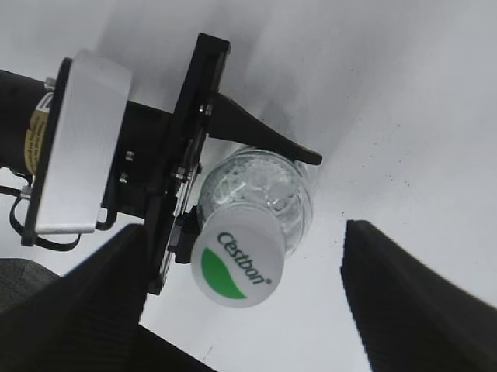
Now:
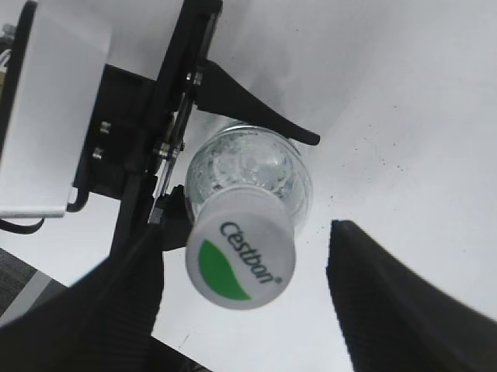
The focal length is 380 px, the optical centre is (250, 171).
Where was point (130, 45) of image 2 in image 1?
[153, 81]
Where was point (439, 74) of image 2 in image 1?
[438, 94]
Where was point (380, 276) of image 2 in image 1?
on the gripper
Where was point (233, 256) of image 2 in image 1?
[229, 261]
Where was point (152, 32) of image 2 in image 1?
[173, 68]
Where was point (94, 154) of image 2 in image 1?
[120, 179]
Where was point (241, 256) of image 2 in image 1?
[236, 261]
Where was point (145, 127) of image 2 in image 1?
[164, 154]
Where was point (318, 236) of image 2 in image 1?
[331, 250]
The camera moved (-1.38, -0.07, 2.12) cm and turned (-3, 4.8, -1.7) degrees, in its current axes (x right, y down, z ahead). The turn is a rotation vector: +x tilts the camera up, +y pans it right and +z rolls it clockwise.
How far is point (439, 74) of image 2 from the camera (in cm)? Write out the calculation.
In image 1: (438, 94)
Lens distortion: small
With the camera's turn undone = (438, 94) rotated by (3, -4.8, 1.7) degrees = (404, 81)
Disparity in x = 404 - 439 = -35 px
Pixels from centre = 404 - 250 = 154 px
Depth = (focal length * move right - pixels from centre * move ahead) / disparity = (380 * (-1.38) - 154 * 2.12) / (-35) = (-524.4 - 326.48) / (-35) = -850.88 / (-35) = 24.3 cm
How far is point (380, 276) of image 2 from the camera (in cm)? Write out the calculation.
In image 1: it moves with the camera, so can't triangulate
Estimated depth: about 8.6 cm
